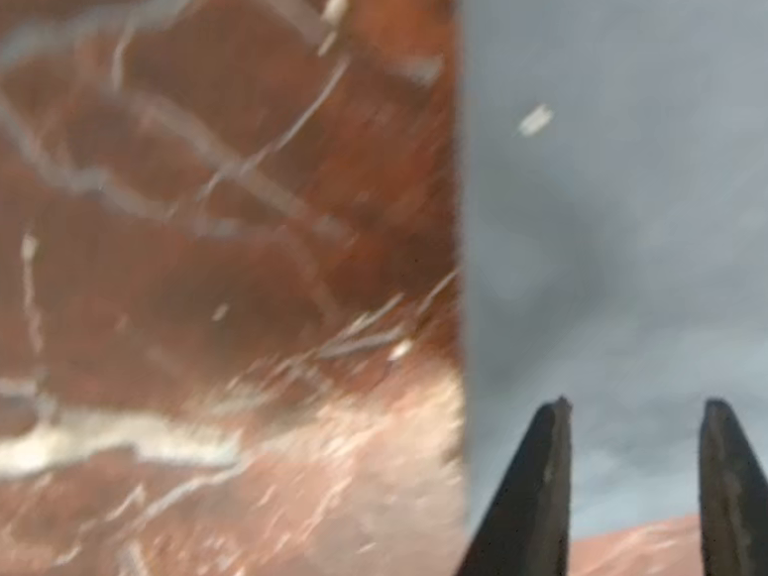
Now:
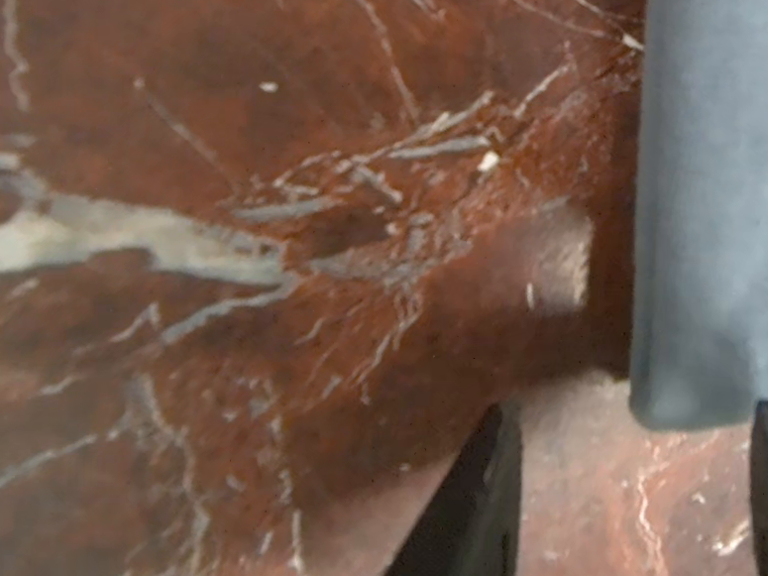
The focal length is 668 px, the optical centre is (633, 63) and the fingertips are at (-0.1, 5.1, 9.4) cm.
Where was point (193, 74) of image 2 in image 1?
[163, 310]
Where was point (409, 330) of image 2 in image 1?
[344, 491]
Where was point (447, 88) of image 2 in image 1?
[362, 297]
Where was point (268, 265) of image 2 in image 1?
[226, 449]
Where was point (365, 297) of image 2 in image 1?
[306, 468]
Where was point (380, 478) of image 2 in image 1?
out of view
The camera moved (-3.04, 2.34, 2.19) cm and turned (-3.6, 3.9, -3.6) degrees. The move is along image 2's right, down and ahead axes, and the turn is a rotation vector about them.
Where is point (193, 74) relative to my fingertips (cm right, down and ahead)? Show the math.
Match in image 1: (163, 310)
Lens distortion: small, but non-square pixels can throw off triangulation
Depth ≈ 7.8 cm
Right of the camera = (x - centre x) * depth / focal length = (193 - 633) * 7.8 / 668 = -5.1 cm
Down from the camera = (y - centre y) * depth / focal length = (74 - 63) * 7.8 / 668 = 0.1 cm
From the fingertips = (right, down, depth) - fingertips = (-5.1, 0.1, 7.8) - (-0.1, 5.1, 9.4) = (-5.0, -5.0, -1.6) cm
Between the fingers? no
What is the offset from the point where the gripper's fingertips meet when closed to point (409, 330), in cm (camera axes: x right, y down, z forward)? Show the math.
Match in image 1: (344, 491)
Lens distortion: small
Corrected for the turn = (344, 491) rotated by (3.6, -3.9, 3.6) degrees = (275, 427)
Disparity in x = 275 - 409 = -134 px
Pixels from centre = 275 - 633 = -358 px
Depth = (focal length * move right - pixels from centre * move ahead) / disparity = (668 * (-3.04) - (-358) * 2.19) / (-134) = (-2030.72 - (-784.02)) / (-134) = -1246.7 / (-134) = 9.3 cm
Right of the camera ≈ -3.1 cm
Down from the camera ≈ 3.5 cm
From the fingertips = (right, down, depth) - fingertips = (-3.1, 3.5, 9.3) - (-0.1, 5.1, 9.4) = (-3.0, -1.6, -0.1) cm
Between the fingers? maybe
